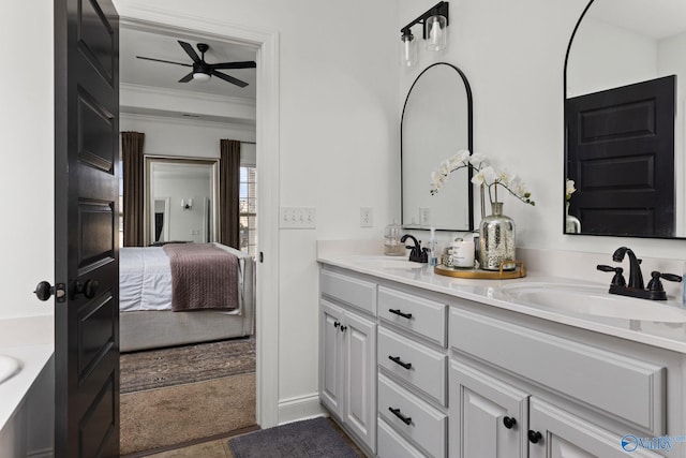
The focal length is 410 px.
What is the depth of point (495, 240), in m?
1.63
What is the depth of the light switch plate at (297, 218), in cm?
226.1
